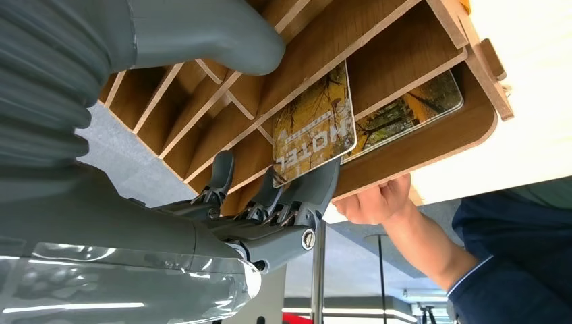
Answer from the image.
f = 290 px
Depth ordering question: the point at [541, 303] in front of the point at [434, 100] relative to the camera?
No
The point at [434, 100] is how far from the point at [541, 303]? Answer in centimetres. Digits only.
50.6
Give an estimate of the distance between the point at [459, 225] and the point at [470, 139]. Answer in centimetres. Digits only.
67.7
